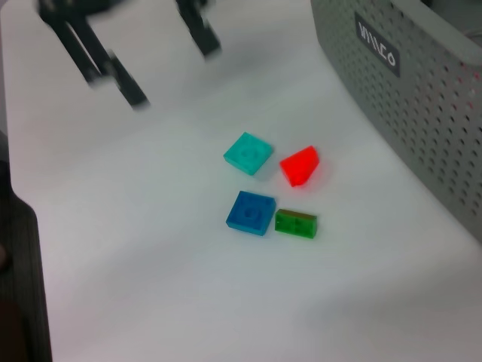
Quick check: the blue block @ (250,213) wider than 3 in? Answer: nope
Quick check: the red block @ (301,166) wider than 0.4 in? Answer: yep
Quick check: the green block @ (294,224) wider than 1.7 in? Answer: nope
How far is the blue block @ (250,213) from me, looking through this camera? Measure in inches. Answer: I'd say 15 in.
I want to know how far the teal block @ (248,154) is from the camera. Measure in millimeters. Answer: Approximately 404 mm.
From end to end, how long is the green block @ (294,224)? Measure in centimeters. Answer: My estimate is 3 cm.
